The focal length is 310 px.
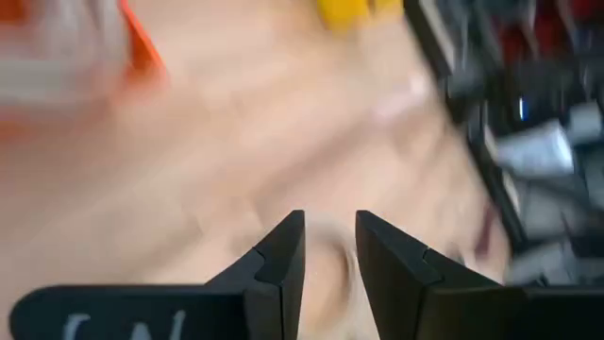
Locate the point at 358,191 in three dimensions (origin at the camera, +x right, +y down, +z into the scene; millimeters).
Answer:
(69, 24, 392)

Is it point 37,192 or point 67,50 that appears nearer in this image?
point 67,50

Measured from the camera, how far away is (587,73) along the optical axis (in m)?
0.530

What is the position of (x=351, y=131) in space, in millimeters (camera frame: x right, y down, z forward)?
(63, -55, 412)

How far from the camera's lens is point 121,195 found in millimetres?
216

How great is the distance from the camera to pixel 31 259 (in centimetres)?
17.8

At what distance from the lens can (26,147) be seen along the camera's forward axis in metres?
0.188

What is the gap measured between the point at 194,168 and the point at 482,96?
1.972 ft

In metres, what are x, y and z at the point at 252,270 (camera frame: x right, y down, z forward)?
(-0.011, 0.020, 0.063)

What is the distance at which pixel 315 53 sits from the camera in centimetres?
40.1

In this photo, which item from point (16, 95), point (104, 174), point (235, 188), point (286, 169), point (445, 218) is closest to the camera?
point (16, 95)

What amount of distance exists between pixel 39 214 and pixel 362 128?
0.358 metres

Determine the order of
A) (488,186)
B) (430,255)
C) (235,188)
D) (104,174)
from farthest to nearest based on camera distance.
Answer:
(488,186), (235,188), (104,174), (430,255)

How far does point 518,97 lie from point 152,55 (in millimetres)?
631

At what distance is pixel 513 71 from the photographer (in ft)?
1.829

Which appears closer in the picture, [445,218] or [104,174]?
[104,174]

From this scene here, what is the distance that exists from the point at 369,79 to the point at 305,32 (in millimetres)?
132

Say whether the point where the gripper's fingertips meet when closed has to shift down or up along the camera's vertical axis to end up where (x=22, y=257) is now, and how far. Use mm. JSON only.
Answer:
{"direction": "down", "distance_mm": 30}

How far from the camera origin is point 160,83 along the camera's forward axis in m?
0.254

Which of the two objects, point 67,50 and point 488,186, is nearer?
point 67,50

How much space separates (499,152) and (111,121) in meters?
0.730

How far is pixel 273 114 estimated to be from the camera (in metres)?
0.328

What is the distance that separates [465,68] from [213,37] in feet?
2.139

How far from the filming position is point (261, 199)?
0.294 m

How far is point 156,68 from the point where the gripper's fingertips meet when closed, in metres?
0.149

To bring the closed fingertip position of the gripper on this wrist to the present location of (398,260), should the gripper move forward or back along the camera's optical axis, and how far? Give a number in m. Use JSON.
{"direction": "back", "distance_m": 0.040}

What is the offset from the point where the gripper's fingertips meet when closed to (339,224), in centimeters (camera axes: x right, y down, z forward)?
(3.0, 4.1, 24.6)
